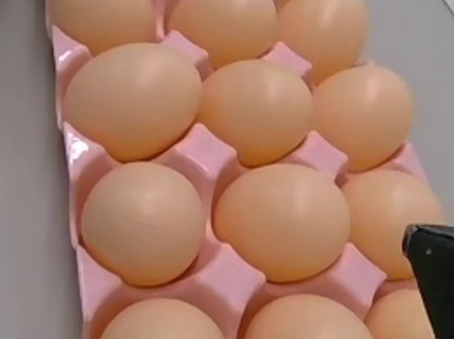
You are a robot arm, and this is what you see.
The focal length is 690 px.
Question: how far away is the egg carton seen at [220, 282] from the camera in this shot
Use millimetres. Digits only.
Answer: 207

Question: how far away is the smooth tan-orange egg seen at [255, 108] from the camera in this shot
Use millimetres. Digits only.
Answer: 235

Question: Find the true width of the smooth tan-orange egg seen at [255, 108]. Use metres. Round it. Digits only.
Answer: 0.04

